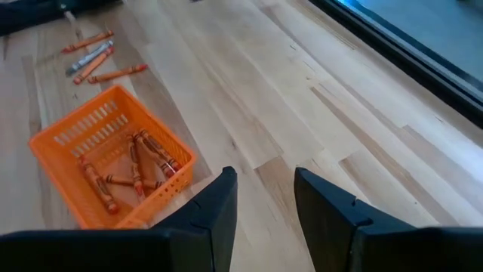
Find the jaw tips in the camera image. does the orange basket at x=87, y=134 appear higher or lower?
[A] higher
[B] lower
A
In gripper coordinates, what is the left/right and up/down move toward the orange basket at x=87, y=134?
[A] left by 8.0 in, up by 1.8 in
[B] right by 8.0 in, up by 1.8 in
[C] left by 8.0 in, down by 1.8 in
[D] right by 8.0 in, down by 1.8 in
C
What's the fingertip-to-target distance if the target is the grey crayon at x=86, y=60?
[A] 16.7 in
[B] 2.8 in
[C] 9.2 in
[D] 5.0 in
A
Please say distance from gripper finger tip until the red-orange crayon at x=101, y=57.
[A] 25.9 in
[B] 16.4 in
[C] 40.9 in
B
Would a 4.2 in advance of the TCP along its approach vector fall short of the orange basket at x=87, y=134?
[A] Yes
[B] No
A
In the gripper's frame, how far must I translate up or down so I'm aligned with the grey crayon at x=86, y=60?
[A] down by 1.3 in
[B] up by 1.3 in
B
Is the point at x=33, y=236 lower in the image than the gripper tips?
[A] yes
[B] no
A
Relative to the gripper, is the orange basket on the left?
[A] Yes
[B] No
A
